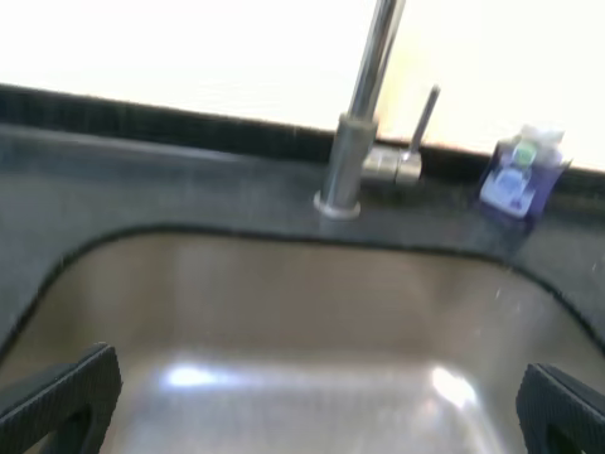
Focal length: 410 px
Prompt: If we only count the gripper's forward direction, how far is the faucet at <357, 126> from the fingertips?
Options: 12 inches | 4 inches | 8 inches | 5 inches
Response: 12 inches

Prompt: Left or right: where is the faucet at <357, 126> relative to the jaws?
Options: right | left
Response: right

